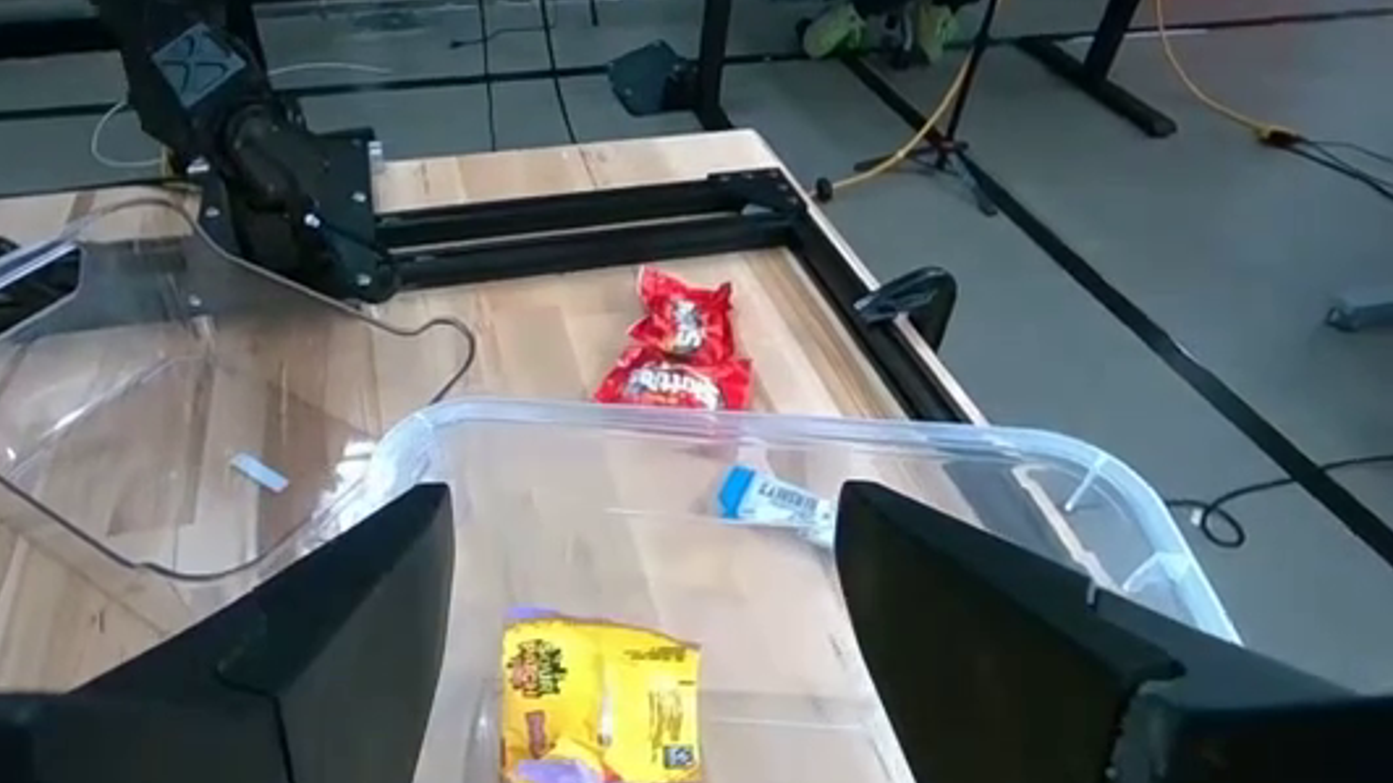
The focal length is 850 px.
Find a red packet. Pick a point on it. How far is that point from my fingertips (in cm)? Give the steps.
Where the fingertips would meet: at (660, 516), depth ≈ 10.9 cm
Red packet: at (684, 328), depth ≈ 54.3 cm
Ahead = object depth - fingertip depth = 54.3 - 10.9 = 43.4 cm
Right of the fingertips ≈ 5.8 cm
Down from the fingertips ≈ -4.6 cm
Total distance = √(ahead² + right² + down²) = √(43.4² + 5.8² + (-4.6)²) = 44.0 cm
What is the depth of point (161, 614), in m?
0.40
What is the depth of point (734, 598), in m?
0.41
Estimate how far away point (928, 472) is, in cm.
30.3
